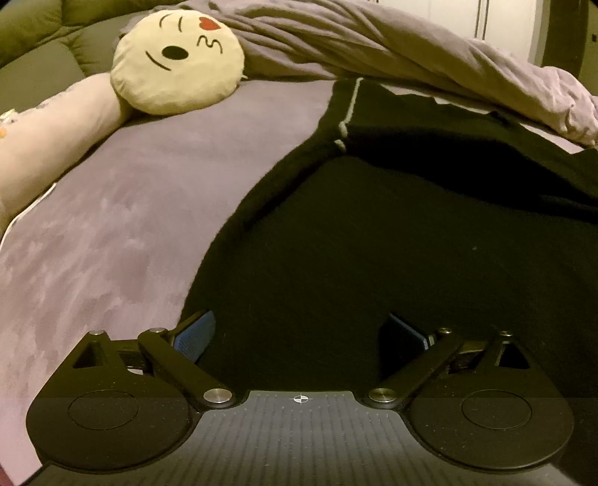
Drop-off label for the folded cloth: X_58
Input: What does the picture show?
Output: A gripper faces a black cloth spread on a bed with a light purple cover, with a winking-face cushion and bunched bedding behind it.
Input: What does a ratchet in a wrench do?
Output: It lets the wrench turn a fastener in one direction while swinging back freely in the other.
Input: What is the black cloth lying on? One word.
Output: Bed
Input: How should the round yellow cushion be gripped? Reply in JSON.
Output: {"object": "round yellow cushion", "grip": "pinch the soft edge", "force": "gentle"}
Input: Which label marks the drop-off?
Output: The drop-off is labelled X_58.
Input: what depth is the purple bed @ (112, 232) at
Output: 8.6 inches
